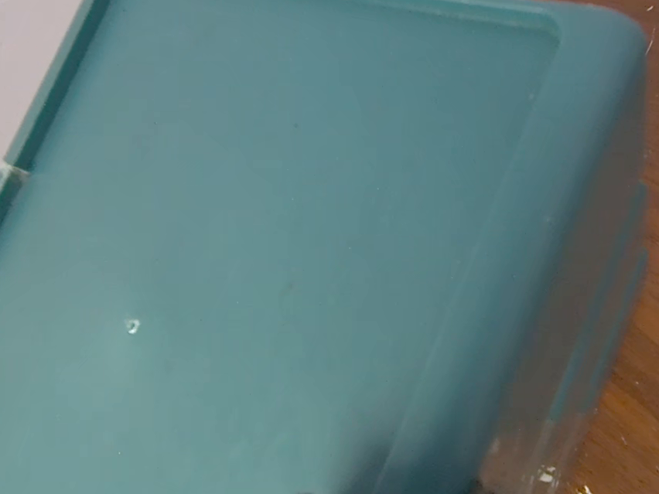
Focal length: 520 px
### does the spot at pixel (x=159, y=100) sit further than 300 millimeters away from the lens
Write 1 for yes and 0 for no.
0

### What's nearer the camera in this picture, the spot at pixel (x=112, y=241) or the spot at pixel (x=172, y=432)?
the spot at pixel (x=172, y=432)

### How much distance separates the camera from the spot at pixel (x=170, y=222)?
roughly 156 millimeters

### Tell me if the spot at pixel (x=11, y=25) is nearer to the camera than 1100 millimeters. Write 1 for yes and 0 for no.
1

